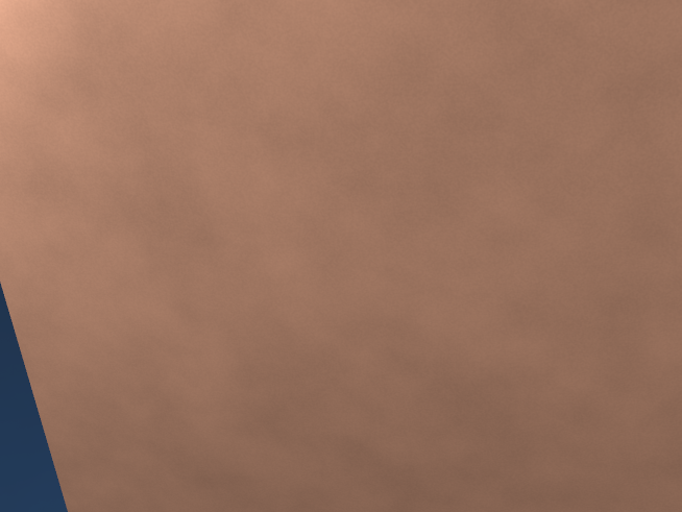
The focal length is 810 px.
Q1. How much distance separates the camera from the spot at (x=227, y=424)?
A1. About 0.329 m.

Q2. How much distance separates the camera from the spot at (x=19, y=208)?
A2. About 0.289 m.

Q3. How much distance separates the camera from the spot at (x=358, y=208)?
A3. About 0.257 m.

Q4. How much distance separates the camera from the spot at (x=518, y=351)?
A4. About 0.275 m.

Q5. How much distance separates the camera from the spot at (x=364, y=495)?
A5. About 0.335 m.

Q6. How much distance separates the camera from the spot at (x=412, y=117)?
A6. About 0.235 m.

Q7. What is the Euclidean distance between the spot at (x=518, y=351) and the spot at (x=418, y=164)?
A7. About 0.078 m.

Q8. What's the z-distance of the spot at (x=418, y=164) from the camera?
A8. About 0.243 m.

